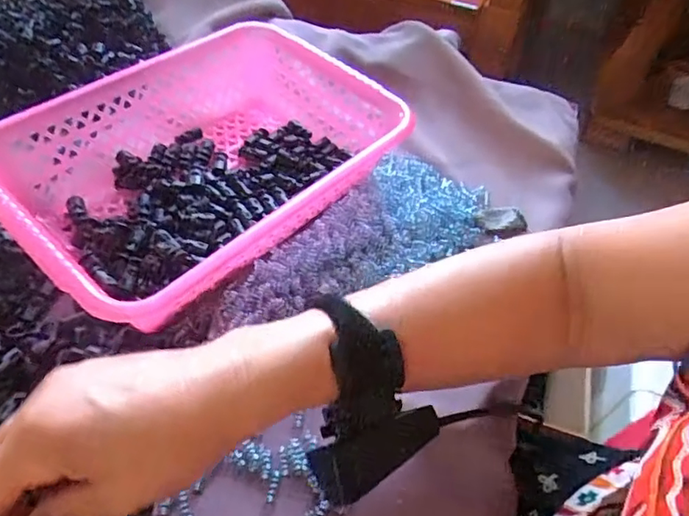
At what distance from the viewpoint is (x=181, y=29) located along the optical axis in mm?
710

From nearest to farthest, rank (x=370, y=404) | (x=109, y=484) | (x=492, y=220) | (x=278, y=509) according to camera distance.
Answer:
(x=109, y=484) → (x=370, y=404) → (x=278, y=509) → (x=492, y=220)

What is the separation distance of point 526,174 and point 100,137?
398mm

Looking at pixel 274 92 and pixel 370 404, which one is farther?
pixel 274 92

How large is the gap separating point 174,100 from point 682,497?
1.571 feet

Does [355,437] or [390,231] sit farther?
[390,231]

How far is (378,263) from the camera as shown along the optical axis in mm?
432

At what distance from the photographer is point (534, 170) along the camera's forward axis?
0.546 meters

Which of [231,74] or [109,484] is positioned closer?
[109,484]

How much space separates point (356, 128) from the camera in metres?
0.522

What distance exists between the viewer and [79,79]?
557mm

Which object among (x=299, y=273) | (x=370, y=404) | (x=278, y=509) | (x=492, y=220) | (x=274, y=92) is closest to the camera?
(x=370, y=404)

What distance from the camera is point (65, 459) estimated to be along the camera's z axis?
0.230m

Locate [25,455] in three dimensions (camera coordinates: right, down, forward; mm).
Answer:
(-128, 79, 224)

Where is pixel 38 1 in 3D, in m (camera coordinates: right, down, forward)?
(-0.343, -0.288, 0.590)

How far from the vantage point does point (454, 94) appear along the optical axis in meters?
0.623

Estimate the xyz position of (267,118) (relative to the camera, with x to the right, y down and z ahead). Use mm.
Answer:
(-80, -145, 560)

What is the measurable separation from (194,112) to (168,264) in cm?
20.5

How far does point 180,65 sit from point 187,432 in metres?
0.364

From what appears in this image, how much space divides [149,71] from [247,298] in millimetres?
227

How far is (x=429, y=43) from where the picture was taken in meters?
0.620

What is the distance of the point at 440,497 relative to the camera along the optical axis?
0.336 m

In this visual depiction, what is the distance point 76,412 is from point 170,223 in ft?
0.754
